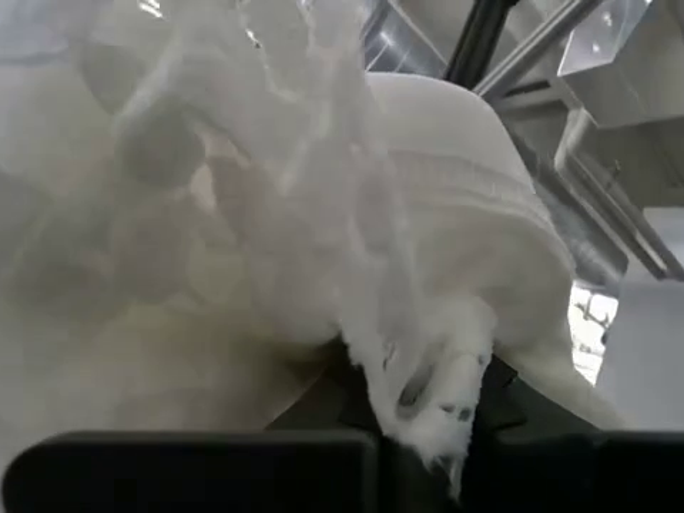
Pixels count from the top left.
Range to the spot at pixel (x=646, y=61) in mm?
1391 millimetres
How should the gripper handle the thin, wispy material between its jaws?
Gently, so it doesn't tear.
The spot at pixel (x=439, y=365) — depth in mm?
78 millimetres
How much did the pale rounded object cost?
The photo can't tell its price.
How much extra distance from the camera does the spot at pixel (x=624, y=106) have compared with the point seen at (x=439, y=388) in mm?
1482 millimetres
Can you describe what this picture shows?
A close-up from a gripper with black jaws at the bottom shows thin, translucent whitish material, with a pale rounded shape behind it and metal structures in the background.
